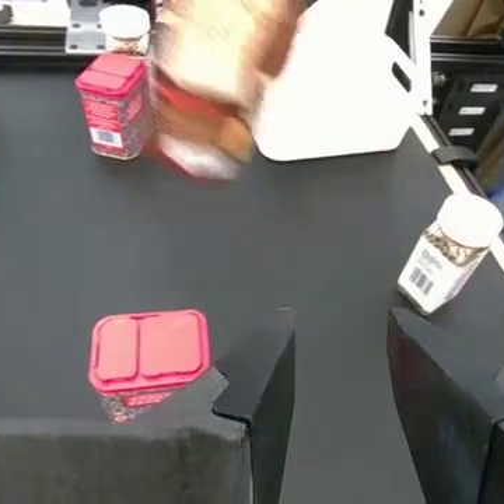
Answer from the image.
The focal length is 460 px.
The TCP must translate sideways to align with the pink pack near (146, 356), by 10 centimeters to the left.
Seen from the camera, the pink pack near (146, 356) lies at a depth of 26 centimeters.
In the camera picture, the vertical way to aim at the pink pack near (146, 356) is down.
